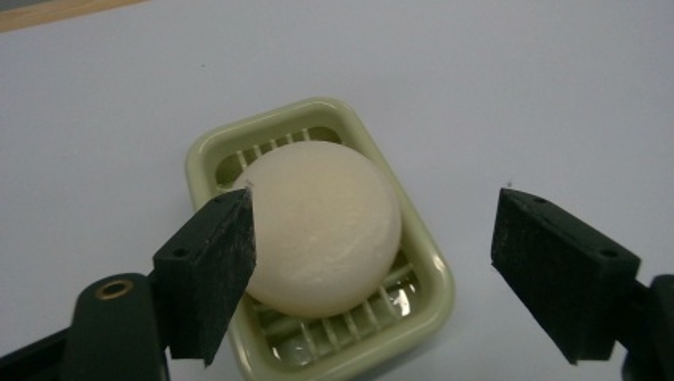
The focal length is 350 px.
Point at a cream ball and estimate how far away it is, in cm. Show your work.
Position in the image: (342, 200)
Opposite edges: (310, 142), (331, 314)
Size in the image = sqrt((331 - 310)^2 + (314 - 142)^2) = 173 px
True size: about 7.0 cm
Distance = focal length * true size / size in the image = 350 * 7.0 / 173 = 14.2 cm
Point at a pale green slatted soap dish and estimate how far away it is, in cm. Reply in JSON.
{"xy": [288, 348], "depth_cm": 12.8}
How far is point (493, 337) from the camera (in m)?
0.15
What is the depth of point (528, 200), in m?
0.09
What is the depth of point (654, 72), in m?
0.23
